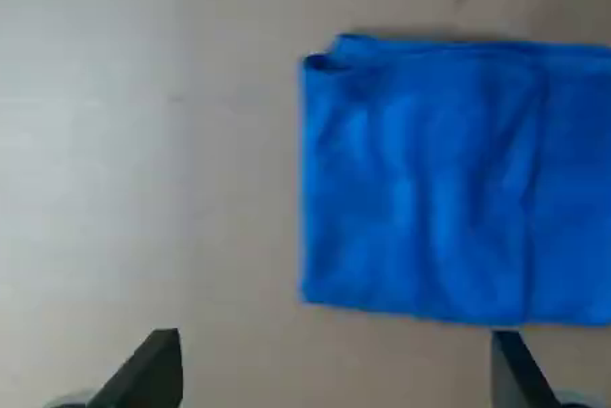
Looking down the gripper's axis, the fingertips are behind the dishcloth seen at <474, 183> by 10.5 centimetres.
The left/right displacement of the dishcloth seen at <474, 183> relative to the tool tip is 6.0 centimetres right.
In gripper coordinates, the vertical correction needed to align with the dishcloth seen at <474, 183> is 2.7 centimetres up.
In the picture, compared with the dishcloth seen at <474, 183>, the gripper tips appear lower.
